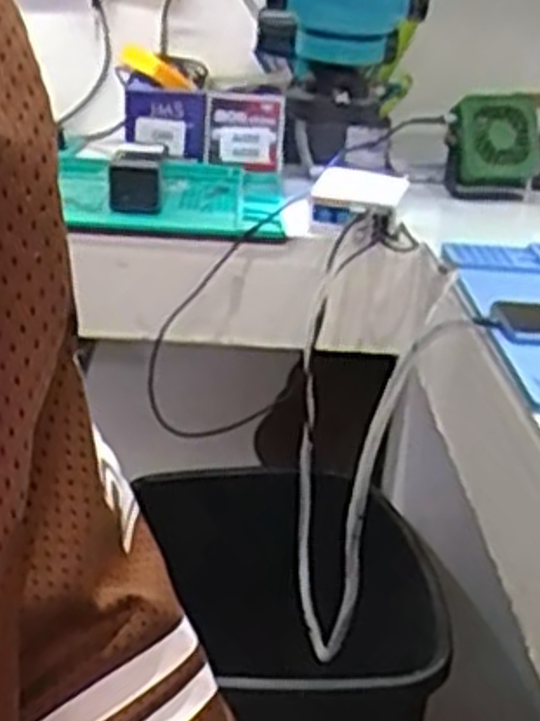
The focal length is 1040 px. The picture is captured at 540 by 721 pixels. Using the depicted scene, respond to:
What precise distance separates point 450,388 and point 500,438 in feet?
0.473

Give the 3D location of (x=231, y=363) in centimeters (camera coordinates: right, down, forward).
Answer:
(-5.7, 0.7, 155.2)

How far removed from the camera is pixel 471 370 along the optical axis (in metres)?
0.791

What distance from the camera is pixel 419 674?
86.9cm

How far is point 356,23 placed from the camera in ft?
3.094

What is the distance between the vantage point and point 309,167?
3.952ft

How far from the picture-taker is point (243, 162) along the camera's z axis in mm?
1198

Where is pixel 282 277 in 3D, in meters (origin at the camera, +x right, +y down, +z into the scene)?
(0.011, -0.075, 0.991)

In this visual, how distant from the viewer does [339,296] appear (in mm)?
1014

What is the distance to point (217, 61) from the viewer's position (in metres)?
1.204

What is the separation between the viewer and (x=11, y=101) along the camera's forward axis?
0.681ft

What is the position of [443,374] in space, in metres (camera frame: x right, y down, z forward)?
(0.142, 0.013, 0.874)

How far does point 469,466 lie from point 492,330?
10.2 cm

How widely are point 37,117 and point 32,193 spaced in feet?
0.052

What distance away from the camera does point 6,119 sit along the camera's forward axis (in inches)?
8.08
